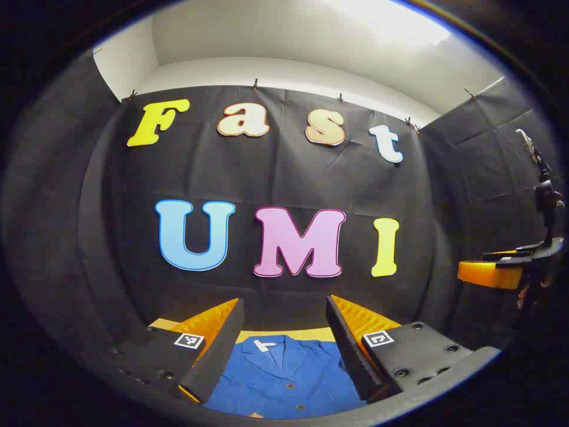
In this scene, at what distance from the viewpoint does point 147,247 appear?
2.149ft

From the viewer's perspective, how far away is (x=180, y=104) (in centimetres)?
72.5

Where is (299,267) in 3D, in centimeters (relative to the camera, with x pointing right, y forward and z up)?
(6.0, 71.6, -23.9)

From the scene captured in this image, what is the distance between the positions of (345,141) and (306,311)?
0.906 m

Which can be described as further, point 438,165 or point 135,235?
point 438,165

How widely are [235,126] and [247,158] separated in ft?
0.671

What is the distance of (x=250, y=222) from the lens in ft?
2.373

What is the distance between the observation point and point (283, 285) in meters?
0.709

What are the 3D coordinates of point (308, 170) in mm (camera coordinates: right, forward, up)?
(101, 773, 205)

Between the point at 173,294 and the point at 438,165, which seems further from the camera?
the point at 438,165

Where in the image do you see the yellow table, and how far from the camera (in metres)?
(297, 335), 0.656 metres

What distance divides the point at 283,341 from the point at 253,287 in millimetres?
284

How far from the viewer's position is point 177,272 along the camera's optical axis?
2.172ft

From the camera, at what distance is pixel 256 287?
2.298 ft

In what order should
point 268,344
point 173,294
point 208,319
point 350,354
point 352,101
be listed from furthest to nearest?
point 352,101 > point 173,294 > point 268,344 > point 208,319 > point 350,354

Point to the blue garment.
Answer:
(283, 373)

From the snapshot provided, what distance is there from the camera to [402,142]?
0.889m

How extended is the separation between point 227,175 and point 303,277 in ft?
1.844

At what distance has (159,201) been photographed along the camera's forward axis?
0.674m
